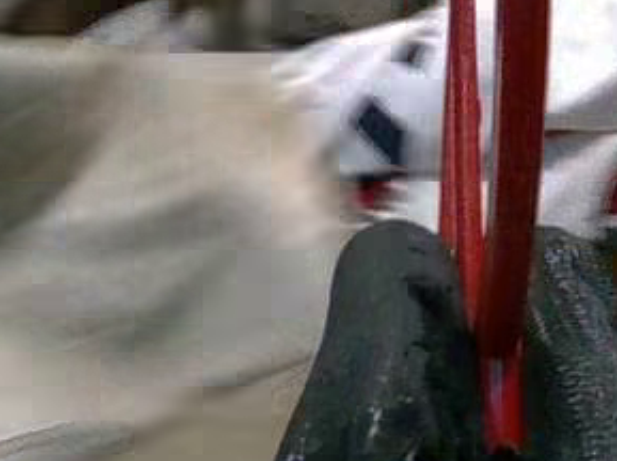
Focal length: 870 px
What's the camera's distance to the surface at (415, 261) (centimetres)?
7.5
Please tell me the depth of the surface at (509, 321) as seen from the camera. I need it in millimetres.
68
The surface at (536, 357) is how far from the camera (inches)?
2.6
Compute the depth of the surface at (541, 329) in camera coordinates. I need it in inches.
2.7
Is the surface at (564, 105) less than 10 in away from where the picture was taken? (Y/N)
N
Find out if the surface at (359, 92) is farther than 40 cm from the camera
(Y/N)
Y
